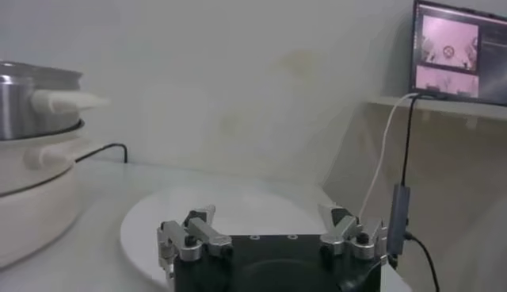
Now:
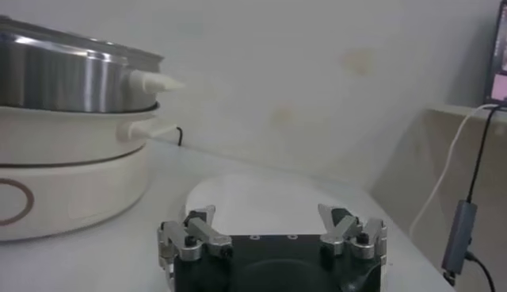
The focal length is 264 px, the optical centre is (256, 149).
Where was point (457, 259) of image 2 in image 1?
[398, 241]
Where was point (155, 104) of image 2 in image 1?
[79, 123]
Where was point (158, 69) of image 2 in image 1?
[76, 86]
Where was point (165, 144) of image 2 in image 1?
[108, 163]
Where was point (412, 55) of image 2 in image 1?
[345, 53]
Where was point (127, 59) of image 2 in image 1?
[33, 79]
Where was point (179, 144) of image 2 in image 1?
[125, 161]
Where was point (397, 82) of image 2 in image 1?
[334, 79]
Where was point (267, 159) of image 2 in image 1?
[219, 165]
